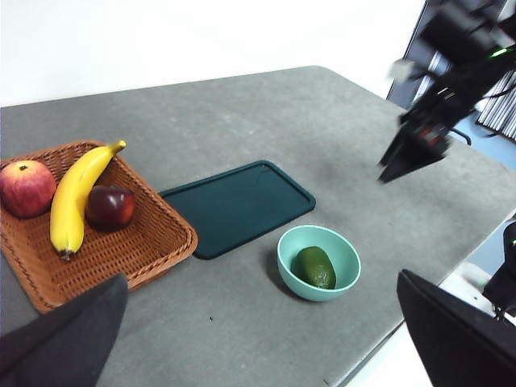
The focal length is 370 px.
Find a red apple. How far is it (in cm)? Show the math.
Position in the image: (26, 188)
Edges: (28, 160), (28, 218)
Apparent span = 218 - 160 = 58 px
Physical span ~ 7.9 cm
Depth = focal length * physical span / apparent span = 370 * 7.9 / 58 = 50.4 cm
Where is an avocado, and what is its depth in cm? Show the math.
Position in the image: (314, 268)
Edges: (295, 256), (335, 276)
Apparent span = sqrt((335 - 295)**2 + (276 - 256)**2) = 45 px
Physical span ~ 6.3 cm
Depth = focal length * physical span / apparent span = 370 * 6.3 / 45 = 51.8 cm
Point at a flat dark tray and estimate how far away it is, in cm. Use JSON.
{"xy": [238, 205], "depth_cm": 64.9}
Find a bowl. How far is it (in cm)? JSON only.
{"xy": [344, 251], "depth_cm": 55.1}
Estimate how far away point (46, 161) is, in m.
0.558
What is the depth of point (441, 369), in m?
0.097
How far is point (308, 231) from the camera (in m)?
0.566
